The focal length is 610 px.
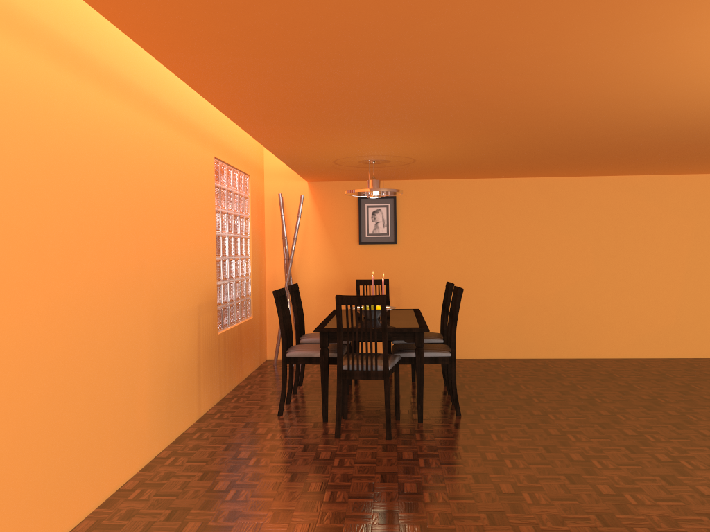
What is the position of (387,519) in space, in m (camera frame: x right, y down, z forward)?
(0.12, 0.98, 2.38)

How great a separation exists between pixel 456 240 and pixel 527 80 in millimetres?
3454

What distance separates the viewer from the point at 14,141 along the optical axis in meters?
2.01

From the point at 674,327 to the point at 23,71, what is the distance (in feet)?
18.5

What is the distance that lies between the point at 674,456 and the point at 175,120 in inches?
126

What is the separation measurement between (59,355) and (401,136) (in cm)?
222

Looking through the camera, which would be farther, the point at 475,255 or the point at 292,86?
the point at 475,255

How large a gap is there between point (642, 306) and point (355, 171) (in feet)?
9.82

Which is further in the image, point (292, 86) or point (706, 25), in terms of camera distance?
point (292, 86)

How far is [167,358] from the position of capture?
3.34 metres

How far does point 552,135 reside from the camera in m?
3.65

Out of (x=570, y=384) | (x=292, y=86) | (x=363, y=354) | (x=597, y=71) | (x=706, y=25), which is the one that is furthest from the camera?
(x=570, y=384)

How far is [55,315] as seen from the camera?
2240 millimetres

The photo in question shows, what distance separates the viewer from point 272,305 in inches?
235

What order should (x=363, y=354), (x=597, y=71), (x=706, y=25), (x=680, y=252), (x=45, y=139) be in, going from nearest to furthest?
(x=706, y=25), (x=45, y=139), (x=597, y=71), (x=363, y=354), (x=680, y=252)

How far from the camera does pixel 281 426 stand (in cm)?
368

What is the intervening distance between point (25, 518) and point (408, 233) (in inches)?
170

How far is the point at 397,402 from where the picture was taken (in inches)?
148

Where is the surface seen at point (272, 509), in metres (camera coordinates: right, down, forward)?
(-0.33, 0.99, 2.49)

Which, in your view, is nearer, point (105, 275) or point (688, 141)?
point (105, 275)

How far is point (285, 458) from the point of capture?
3107 millimetres

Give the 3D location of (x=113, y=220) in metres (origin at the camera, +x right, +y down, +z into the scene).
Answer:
(-1.07, -0.20, 2.71)

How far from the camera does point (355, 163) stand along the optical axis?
472cm
